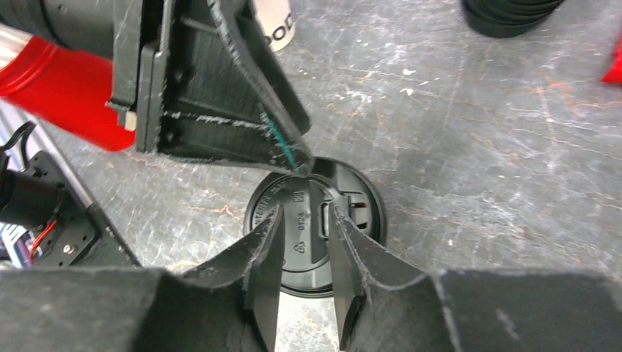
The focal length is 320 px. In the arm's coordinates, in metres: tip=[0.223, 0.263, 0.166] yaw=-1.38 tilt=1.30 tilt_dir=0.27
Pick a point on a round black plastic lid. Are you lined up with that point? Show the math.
Round black plastic lid: at (335, 185)
Going straight down, the gripper lands at: (322, 228)
Gap right in the image ~ 0.010 m
Gap up in the image ~ 0.024 m
Image right, in the arm's axes = (cos(yaw), sin(yaw)) = (cos(-1.38), sin(-1.38)) = (0.190, -0.982)
Image up, in the arm's axes = (-sin(yaw), cos(yaw)) = (0.982, 0.190)
Move = gap right * image right + gap up * image up = 0.010 * (0.190, -0.982) + 0.024 * (0.982, 0.190) = (0.025, -0.005) m
Target = tip + move = (0.223, 0.263) + (0.025, -0.005) = (0.248, 0.258) m
Length of the move = sqrt(0.025**2 + (-0.005)**2) = 0.025 m
Lined up (within 0.02 m)? 0.025 >= 0.02, so no
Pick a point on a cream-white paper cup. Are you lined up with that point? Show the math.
Cream-white paper cup: at (275, 18)
Going straight down, the gripper lands at: (322, 228)
Gap right in the image ~ -0.070 m
Gap up in the image ~ 0.269 m
Image right, in the arm's axes = (cos(yaw), sin(yaw)) = (cos(-1.38), sin(-1.38)) = (0.190, -0.982)
Image up, in the arm's axes = (-sin(yaw), cos(yaw)) = (0.982, 0.190)
Move = gap right * image right + gap up * image up = -0.070 * (0.190, -0.982) + 0.269 * (0.982, 0.190) = (0.251, 0.120) m
Target = tip + move = (0.223, 0.263) + (0.251, 0.120) = (0.474, 0.383) m
Length of the move = sqrt(0.251**2 + 0.120**2) = 0.278 m
Lined up (within 0.02 m)? 0.278 >= 0.02, so no
